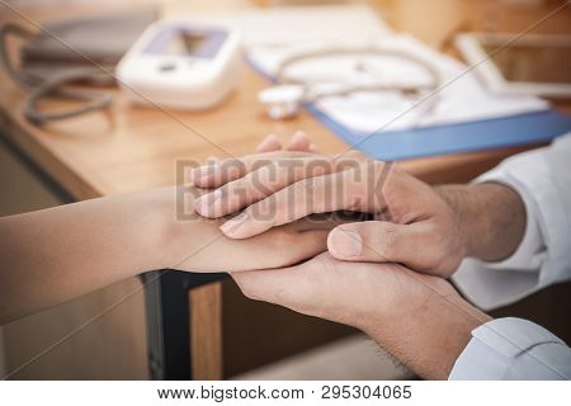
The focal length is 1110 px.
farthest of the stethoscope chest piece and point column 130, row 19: Point column 130, row 19
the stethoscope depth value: 1.4 m
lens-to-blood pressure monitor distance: 1.4 m
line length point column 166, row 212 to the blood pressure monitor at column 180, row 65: 0.3 m
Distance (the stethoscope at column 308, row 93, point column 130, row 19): 0.3 m
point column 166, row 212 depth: 1.1 m
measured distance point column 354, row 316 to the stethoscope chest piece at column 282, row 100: 0.4 m
